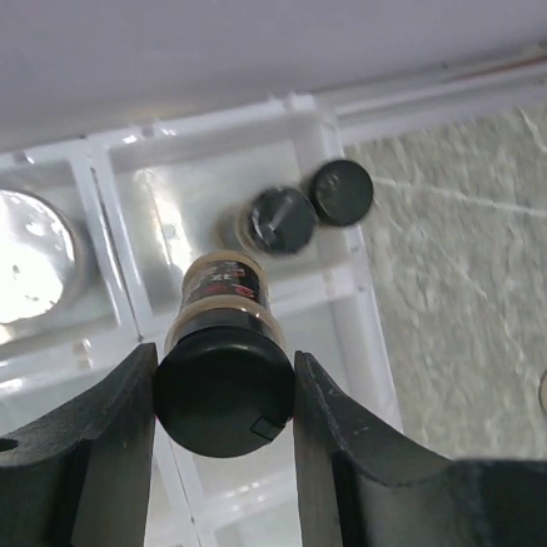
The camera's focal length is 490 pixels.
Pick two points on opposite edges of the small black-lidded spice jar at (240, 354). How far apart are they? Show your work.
True span ~ 3.2 cm
Edges: (167, 354), (284, 354)
Span in pixels = 284 - 167 = 117 px
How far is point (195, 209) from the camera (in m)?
0.37
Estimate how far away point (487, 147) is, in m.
0.44
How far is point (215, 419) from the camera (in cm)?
9.0
